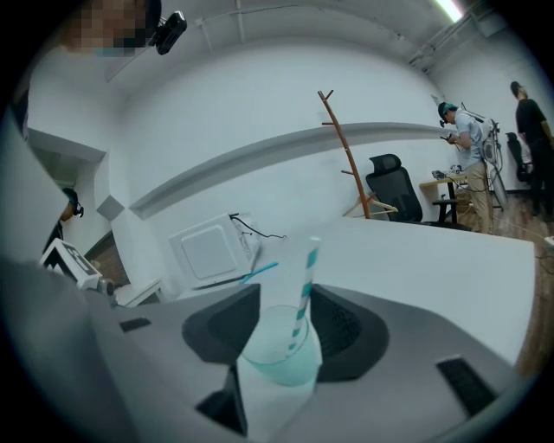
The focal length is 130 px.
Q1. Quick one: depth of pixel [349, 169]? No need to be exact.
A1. 1076mm

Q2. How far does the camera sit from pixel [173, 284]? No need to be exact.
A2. 1032mm

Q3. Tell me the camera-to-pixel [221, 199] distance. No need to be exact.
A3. 1015mm

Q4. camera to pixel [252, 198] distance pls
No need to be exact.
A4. 1034mm

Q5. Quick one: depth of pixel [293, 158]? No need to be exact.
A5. 1035mm

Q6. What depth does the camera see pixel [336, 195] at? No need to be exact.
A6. 1083mm

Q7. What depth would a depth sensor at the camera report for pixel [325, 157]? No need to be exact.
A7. 1052mm

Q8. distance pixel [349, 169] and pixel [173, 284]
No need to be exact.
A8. 2045mm

